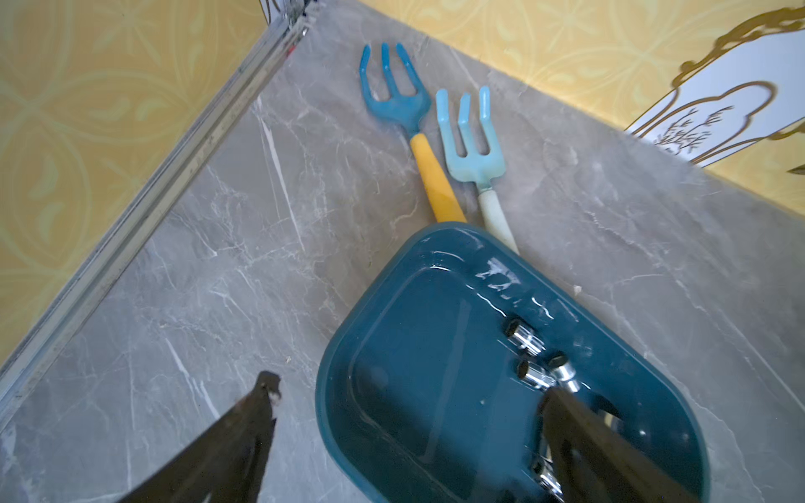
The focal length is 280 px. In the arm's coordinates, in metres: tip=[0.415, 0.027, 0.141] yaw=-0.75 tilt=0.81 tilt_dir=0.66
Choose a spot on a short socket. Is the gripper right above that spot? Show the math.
Short socket: pixel (521, 334)
Going straight down, the gripper lands at: (375, 370)
Offset right in the picture ≈ 0.123 m
Offset up in the picture ≈ 0.027 m
Picture right, in the arm's axes = (cos(yaw), sin(yaw)) = (cos(-0.75), sin(-0.75)) = (0.732, -0.682)
Picture up, in the arm's axes = (-sin(yaw), cos(yaw)) = (0.682, 0.732)
Move = offset right · picture right + offset up · picture up = 0.123 · (0.732, -0.682) + 0.027 · (0.682, 0.732) = (0.108, -0.064) m
Target = tip + move = (0.415, 0.027) + (0.108, -0.064) = (0.523, -0.037) m
Length of the move = √(0.108² + (-0.064)²) = 0.126 m
Lined up (within 0.02 m)? 0.126 ≥ 0.02, so no
